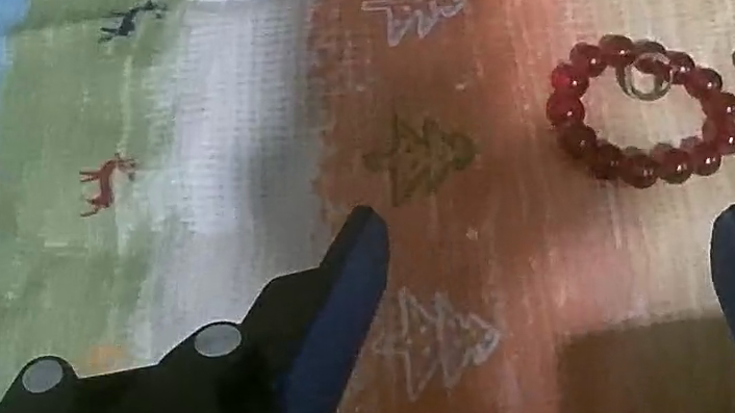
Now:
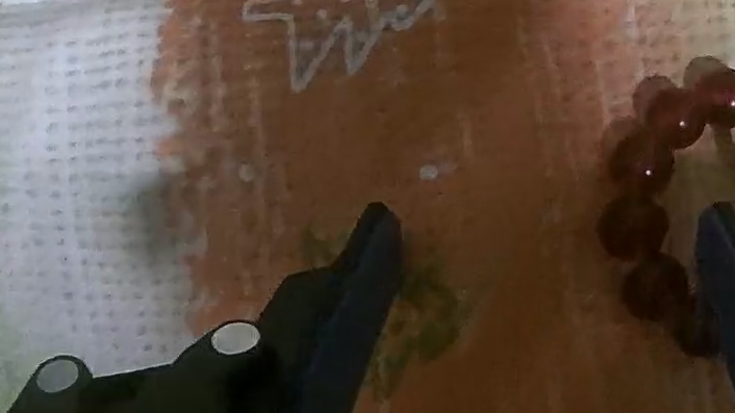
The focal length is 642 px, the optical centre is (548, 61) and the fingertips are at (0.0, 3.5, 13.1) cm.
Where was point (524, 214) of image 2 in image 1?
[510, 106]
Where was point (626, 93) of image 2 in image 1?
[566, 51]
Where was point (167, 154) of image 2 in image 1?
[313, 77]
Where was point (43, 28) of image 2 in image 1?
[232, 13]
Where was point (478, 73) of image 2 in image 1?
[486, 39]
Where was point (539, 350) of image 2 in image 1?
[516, 171]
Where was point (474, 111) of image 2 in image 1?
[484, 57]
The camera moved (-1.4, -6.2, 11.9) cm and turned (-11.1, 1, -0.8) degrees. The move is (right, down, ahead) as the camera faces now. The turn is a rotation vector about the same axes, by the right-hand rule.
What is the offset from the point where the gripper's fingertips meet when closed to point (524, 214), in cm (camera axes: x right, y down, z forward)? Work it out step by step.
In image 1: (510, 106)
Lens distortion: small
With the camera's turn undone = (510, 106) rotated by (11.1, -1, 0.8) degrees = (499, -19)
Shift in y = -19 - 214 = -233 px
Pixels from centre = -19 - 61 = -80 px
Depth = (focal length * move down - pixels from centre * move ahead) / shift = (642 * (-6.2) - (-80) * 11.9) / (-233) = (-3980.4 - (-952)) / (-233) = -3028.4 / (-233) = 13.0 cm
Right of the camera = (x - centre x) * depth / focal length = (524 - 548) * 13.0 / 642 = -0.5 cm
Down from the camera = (y - centre y) * depth / focal length = (214 - 61) * 13.0 / 642 = 3.1 cm
From the fingertips = (right, down, depth) - fingertips = (-0.5, 3.1, 13.0) - (0.0, 3.5, 13.1) = (-0.5, -0.4, -0.1) cm
Is that point where the fingertips would close? yes
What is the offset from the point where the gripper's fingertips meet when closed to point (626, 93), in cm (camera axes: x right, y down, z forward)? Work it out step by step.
In image 1: (566, 51)
Lens distortion: small
With the camera's turn undone = (566, 51) rotated by (11.1, -1, 0.8) degrees = (556, -75)
Shift in y = -75 - 93 = -168 px
Pixels from centre = -75 - 61 = -136 px
Depth = (focal length * move down - pixels from centre * move ahead) / shift = (642 * (-6.2) - (-136) * 11.9) / (-168) = (-3980.4 - (-1618.4)) / (-168) = -2362 / (-168) = 14.1 cm
Right of the camera = (x - centre x) * depth / focal length = (626 - 548) * 14.1 / 642 = 1.7 cm
Down from the camera = (y - centre y) * depth / focal length = (93 - 61) * 14.1 / 642 = 0.7 cm
From the fingertips = (right, down, depth) - fingertips = (1.7, 0.7, 14.1) - (0.0, 3.5, 13.1) = (1.7, -2.8, 1.0) cm
Is that point where the fingertips would close? no
